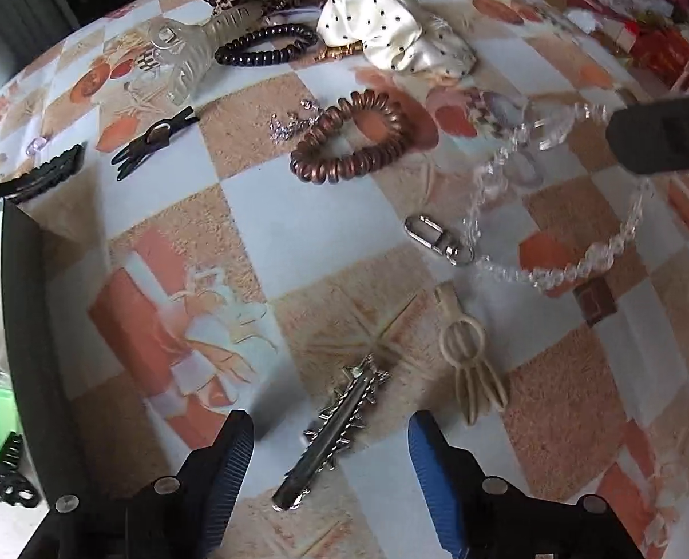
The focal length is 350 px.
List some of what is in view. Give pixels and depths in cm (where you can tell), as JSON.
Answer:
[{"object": "copper coil tie", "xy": [348, 136]}, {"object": "dark-walled tray", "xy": [25, 302], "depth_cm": 11.6}, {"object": "cream clip", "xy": [474, 362], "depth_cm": 12.5}, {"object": "silver star hair clip", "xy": [334, 428], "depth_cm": 11.5}, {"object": "silver clasp", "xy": [440, 239], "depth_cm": 14.6}]

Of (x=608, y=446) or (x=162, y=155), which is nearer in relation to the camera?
(x=608, y=446)

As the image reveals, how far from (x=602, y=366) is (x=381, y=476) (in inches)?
4.41

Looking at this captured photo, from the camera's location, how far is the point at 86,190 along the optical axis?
158 millimetres

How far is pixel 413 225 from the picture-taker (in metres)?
0.148

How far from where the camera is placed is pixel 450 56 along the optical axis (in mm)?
169

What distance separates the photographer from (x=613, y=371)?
0.415 ft

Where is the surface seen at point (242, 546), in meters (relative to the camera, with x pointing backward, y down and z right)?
(-0.101, 0.100, -0.038)

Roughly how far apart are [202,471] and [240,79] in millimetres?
207

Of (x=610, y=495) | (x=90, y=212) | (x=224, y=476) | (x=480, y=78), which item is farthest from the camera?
(x=480, y=78)

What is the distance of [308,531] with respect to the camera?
10.4cm

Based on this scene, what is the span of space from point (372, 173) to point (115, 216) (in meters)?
0.129

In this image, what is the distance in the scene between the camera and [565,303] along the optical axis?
0.137 m

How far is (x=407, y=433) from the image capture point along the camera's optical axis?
0.119 m

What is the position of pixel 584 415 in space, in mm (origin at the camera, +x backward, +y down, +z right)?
(-120, 55, 106)

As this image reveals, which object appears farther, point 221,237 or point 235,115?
point 235,115

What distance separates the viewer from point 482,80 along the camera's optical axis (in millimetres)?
188

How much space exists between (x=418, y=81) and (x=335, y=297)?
0.144 metres
